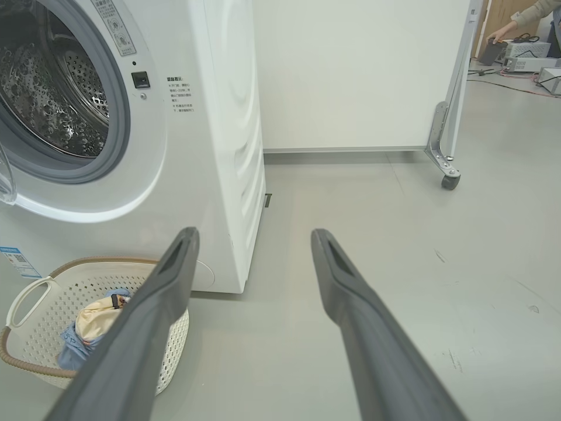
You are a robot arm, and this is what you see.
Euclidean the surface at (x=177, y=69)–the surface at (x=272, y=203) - 61.9 centimetres
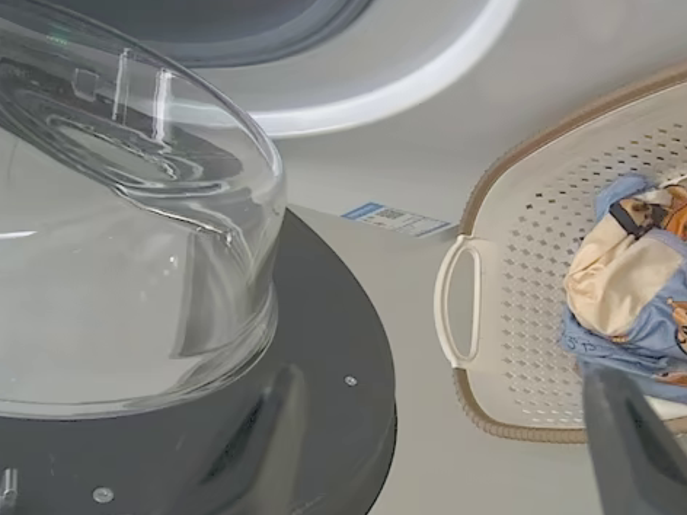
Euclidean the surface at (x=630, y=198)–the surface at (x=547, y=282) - 11.2 centimetres
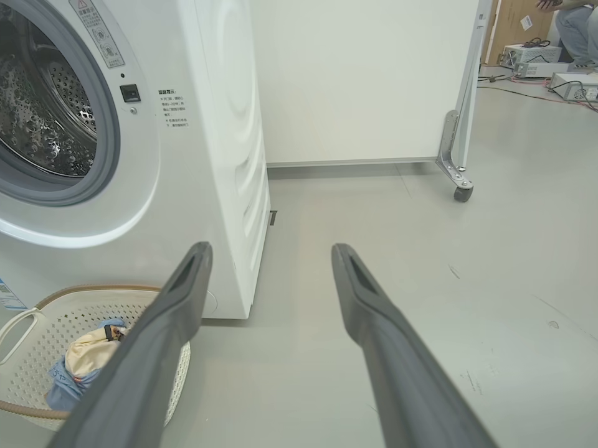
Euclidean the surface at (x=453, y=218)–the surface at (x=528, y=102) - 137.4 centimetres
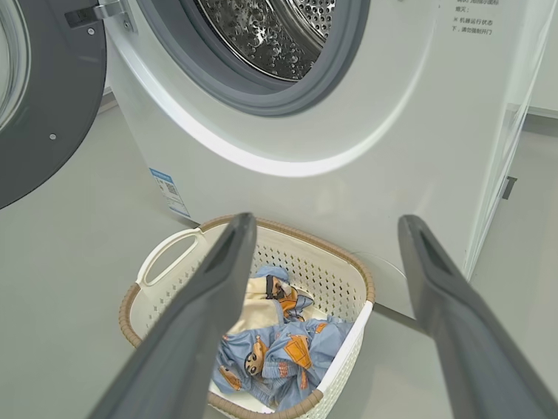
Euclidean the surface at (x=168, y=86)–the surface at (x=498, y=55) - 42.6 centimetres
